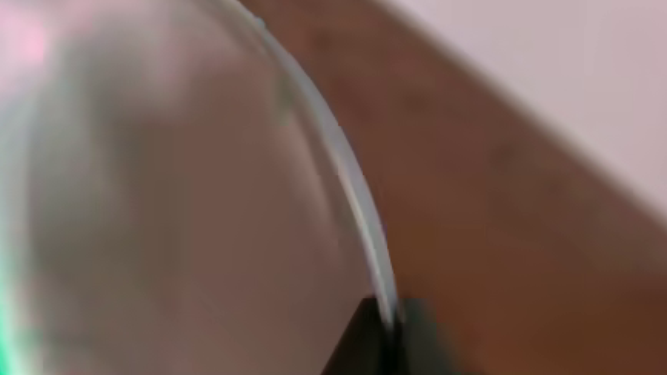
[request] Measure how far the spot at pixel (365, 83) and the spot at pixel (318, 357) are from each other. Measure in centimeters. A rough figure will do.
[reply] About 38cm.
